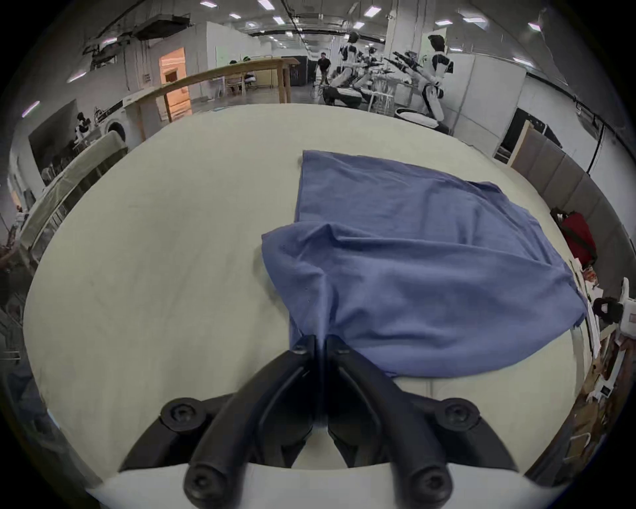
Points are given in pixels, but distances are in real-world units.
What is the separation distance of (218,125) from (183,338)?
60.8 cm

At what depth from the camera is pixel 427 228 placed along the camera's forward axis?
8.46 inches

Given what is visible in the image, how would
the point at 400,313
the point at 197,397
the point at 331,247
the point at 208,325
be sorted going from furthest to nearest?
the point at 331,247, the point at 400,313, the point at 208,325, the point at 197,397

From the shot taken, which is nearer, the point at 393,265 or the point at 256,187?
the point at 393,265

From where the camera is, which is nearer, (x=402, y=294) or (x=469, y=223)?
(x=402, y=294)

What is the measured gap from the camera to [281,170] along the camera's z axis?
25.4cm

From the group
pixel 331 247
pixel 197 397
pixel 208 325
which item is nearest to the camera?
pixel 197 397

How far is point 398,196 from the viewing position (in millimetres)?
245

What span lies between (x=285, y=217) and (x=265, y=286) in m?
0.08

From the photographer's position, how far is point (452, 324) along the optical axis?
14.5 cm

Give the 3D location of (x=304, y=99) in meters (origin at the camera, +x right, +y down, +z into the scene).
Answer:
(-0.312, -3.464, 3.253)

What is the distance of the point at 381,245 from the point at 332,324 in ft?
0.31

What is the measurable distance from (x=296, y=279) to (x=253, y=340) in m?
0.06

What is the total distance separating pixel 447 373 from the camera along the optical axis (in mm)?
121

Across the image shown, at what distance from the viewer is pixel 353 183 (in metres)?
0.24

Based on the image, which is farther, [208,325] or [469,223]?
[469,223]

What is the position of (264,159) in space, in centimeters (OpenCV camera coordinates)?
(-8.8, -15.7, 27.6)

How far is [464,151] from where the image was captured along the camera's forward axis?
531 mm

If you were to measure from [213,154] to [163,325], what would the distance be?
12.61 inches

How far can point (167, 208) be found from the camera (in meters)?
0.20

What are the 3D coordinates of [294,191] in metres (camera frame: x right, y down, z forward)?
(-0.028, -0.078, 0.221)

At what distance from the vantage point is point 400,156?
33.4 centimetres

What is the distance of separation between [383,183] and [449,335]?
0.22 meters
